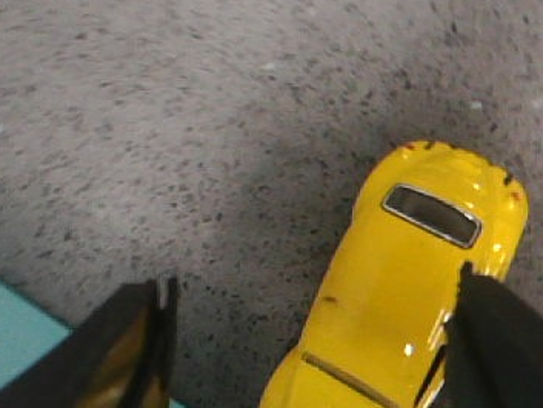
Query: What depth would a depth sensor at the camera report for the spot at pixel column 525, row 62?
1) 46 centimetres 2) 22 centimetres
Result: 2
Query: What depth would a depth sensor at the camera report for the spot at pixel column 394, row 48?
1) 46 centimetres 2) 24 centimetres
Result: 2
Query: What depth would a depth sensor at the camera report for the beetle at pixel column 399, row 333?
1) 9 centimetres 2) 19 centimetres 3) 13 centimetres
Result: 2
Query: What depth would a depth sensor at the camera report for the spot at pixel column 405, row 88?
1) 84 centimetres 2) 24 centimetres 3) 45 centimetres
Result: 2
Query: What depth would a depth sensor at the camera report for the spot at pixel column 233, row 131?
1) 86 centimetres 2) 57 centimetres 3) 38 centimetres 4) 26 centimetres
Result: 4
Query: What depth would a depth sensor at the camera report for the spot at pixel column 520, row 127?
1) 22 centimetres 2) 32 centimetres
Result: 1
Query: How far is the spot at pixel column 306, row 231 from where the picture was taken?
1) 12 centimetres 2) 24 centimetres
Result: 2
